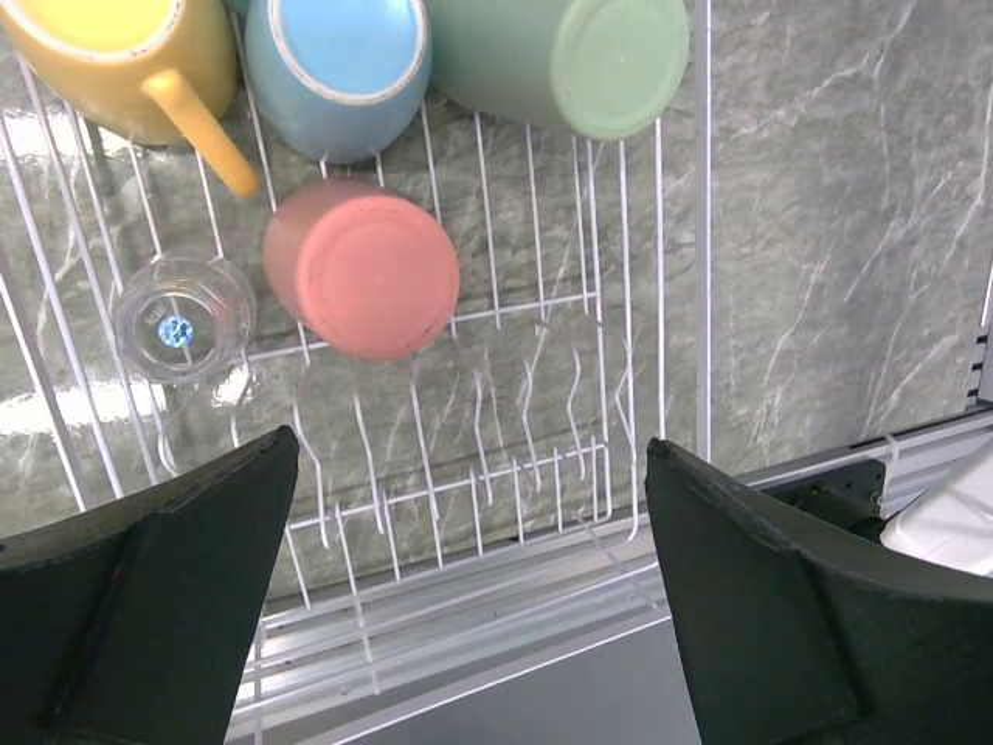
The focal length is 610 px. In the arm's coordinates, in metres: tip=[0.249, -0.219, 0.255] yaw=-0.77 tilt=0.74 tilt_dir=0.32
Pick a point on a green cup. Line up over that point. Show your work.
Green cup: at (595, 69)
Spot straight below the gripper: (385, 368)
Offset right in the picture ≈ 0.078 m
Offset up in the picture ≈ 0.111 m
Picture right, in the arm's axes = (cos(yaw), sin(yaw)) = (cos(-0.77), sin(-0.77)) = (0.718, -0.696)
Picture up, in the arm's axes = (-sin(yaw), cos(yaw)) = (0.696, 0.718)
Move = offset right × picture right + offset up × picture up = 0.078 × (0.718, -0.696) + 0.111 × (0.696, 0.718) = (0.133, 0.025) m
Target = tip + move = (0.249, -0.219) + (0.133, 0.025) = (0.382, -0.194) m
Length of the move = √(0.133² + 0.025²) = 0.135 m
Already lined up (within 0.02 m)? 0.135 ≥ 0.02, so no
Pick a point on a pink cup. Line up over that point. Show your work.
Pink cup: at (360, 263)
Spot straight below the gripper: (385, 368)
Offset right in the picture ≈ -0.009 m
Offset up in the picture ≈ 0.040 m
Picture right, in the arm's axes = (cos(yaw), sin(yaw)) = (cos(-0.77), sin(-0.77)) = (0.718, -0.696)
Picture up, in the arm's axes = (-sin(yaw), cos(yaw)) = (0.696, 0.718)
Move = offset right × picture right + offset up × picture up = -0.009 × (0.718, -0.696) + 0.040 × (0.696, 0.718) = (0.021, 0.035) m
Target = tip + move = (0.249, -0.219) + (0.021, 0.035) = (0.270, -0.184) m
Length of the move = √(0.021² + 0.035²) = 0.041 m
Already lined up (within 0.02 m)? 0.041 ≥ 0.02, so no
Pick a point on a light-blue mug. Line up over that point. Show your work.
Light-blue mug: at (339, 69)
Spot straight below the gripper: (385, 368)
Offset right in the picture ≈ -0.010 m
Offset up in the picture ≈ 0.110 m
Picture right, in the arm's axes = (cos(yaw), sin(yaw)) = (cos(-0.77), sin(-0.77)) = (0.718, -0.696)
Picture up, in the arm's axes = (-sin(yaw), cos(yaw)) = (0.696, 0.718)
Move = offset right × picture right + offset up × picture up = -0.010 × (0.718, -0.696) + 0.110 × (0.696, 0.718) = (0.069, 0.086) m
Target = tip + move = (0.249, -0.219) + (0.069, 0.086) = (0.318, -0.133) m
Length of the move = √(0.069² + 0.086²) = 0.110 m
Already lined up (within 0.02 m)? 0.110 ≥ 0.02, so no
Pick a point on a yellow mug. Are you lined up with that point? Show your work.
Yellow mug: at (146, 69)
Spot straight below the gripper: (385, 368)
Offset right in the picture ≈ -0.074 m
Offset up in the picture ≈ 0.107 m
Picture right, in the arm's axes = (cos(yaw), sin(yaw)) = (cos(-0.77), sin(-0.77)) = (0.718, -0.696)
Picture up, in the arm's axes = (-sin(yaw), cos(yaw)) = (0.696, 0.718)
Move = offset right × picture right + offset up × picture up = -0.074 × (0.718, -0.696) + 0.107 × (0.696, 0.718) = (0.021, 0.128) m
Target = tip + move = (0.249, -0.219) + (0.021, 0.128) = (0.270, -0.091) m
Length of the move = √(0.021² + 0.128²) = 0.130 m
Lined up (within 0.02 m)? 0.130 ≥ 0.02, so no
